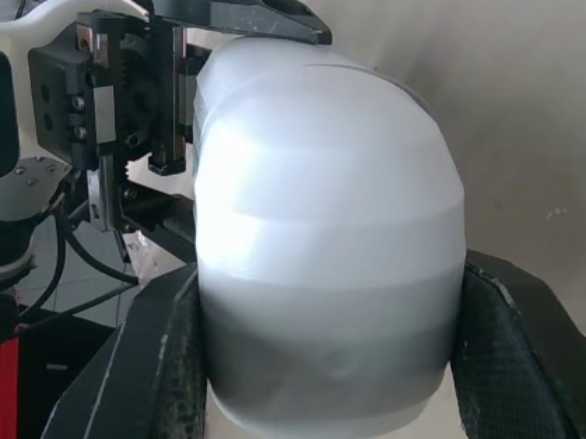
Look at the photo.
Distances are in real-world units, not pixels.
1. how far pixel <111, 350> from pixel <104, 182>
5.2 inches.
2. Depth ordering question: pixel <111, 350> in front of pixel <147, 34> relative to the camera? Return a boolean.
True
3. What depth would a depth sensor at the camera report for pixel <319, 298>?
3.0 inches.
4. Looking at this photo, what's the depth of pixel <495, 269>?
3.2 inches.
